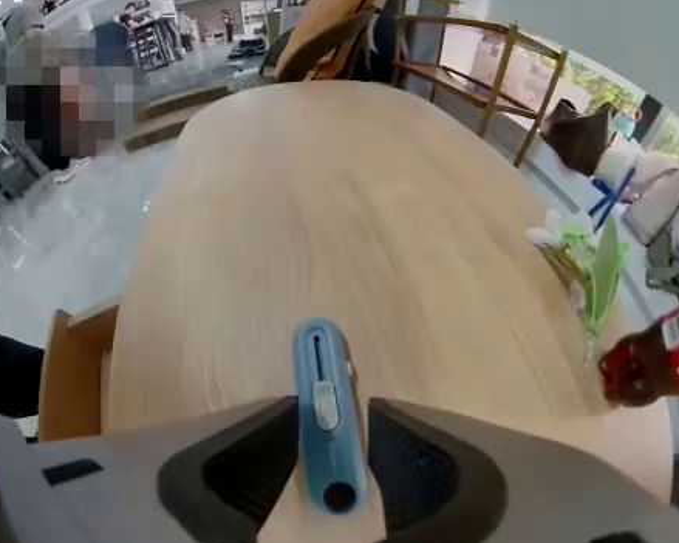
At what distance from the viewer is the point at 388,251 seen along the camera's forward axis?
19.2cm

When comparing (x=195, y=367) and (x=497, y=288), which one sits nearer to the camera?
(x=195, y=367)

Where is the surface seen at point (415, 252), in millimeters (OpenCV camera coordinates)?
(64, -16, 192)

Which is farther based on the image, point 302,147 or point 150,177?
point 150,177

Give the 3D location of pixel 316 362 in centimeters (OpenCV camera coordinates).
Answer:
(-1.3, 5.2, 12.7)

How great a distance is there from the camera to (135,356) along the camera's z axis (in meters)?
0.132

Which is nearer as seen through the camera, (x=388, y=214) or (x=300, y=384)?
(x=300, y=384)

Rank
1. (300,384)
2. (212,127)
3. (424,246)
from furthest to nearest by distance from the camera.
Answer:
(212,127) > (424,246) > (300,384)

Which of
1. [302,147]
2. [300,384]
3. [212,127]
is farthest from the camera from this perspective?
[212,127]

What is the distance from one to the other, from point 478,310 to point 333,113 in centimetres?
37.6

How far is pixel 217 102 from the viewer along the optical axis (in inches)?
16.54

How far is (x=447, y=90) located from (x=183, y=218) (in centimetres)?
85.0

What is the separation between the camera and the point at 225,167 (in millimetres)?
258

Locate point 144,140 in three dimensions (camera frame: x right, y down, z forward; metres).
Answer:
(-1.354, -0.948, 1.239)

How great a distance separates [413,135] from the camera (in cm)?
32.4

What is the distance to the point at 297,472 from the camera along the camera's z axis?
0.111 m

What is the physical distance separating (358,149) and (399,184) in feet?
0.284

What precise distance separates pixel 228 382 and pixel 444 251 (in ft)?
0.643

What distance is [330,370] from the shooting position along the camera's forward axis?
0.125 metres

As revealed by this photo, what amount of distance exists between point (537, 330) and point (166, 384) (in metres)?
0.284

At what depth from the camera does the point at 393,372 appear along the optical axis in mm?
138

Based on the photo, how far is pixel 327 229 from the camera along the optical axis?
0.202 m

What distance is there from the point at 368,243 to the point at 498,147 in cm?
105.2
